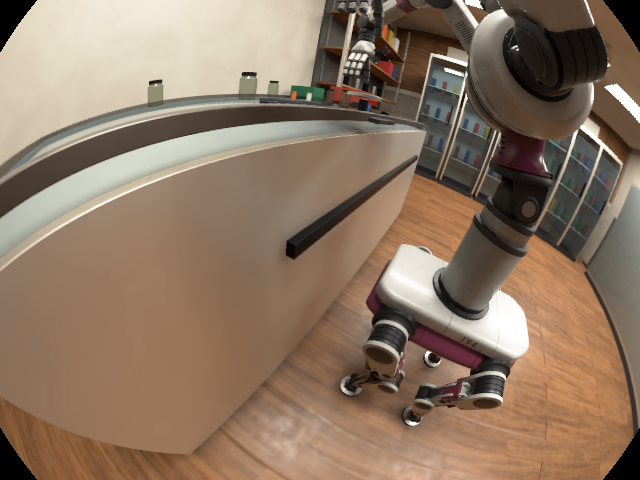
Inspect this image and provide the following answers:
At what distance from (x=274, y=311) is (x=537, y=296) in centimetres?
238.5

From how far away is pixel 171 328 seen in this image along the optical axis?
0.841 feet

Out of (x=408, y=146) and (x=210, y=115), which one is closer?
(x=210, y=115)

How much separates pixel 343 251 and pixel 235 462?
922 millimetres

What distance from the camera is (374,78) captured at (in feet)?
10.691

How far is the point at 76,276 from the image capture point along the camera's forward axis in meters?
0.117

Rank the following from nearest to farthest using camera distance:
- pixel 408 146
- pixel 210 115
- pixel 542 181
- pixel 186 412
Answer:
pixel 210 115
pixel 542 181
pixel 186 412
pixel 408 146

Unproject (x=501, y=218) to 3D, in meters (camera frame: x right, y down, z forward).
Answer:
(0.371, -0.044, 0.350)

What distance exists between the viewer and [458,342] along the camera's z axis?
458 millimetres

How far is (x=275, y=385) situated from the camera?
2.455ft

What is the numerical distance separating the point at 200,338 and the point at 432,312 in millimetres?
500

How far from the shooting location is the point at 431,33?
8.987ft

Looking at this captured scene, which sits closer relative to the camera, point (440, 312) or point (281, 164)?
point (281, 164)

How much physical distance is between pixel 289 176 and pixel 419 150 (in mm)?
1726

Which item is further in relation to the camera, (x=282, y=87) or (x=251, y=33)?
(x=282, y=87)

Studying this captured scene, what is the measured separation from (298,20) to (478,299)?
102.45 inches

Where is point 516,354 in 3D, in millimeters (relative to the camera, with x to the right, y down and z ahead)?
(512, 299, 366)

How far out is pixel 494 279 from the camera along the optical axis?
39.0cm

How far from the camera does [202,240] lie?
258mm

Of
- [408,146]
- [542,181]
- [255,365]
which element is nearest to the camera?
[542,181]

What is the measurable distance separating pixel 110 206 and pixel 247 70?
76.48 inches

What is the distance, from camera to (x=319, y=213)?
52.8cm

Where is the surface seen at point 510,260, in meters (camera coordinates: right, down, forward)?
(0.408, 0.044, 0.355)
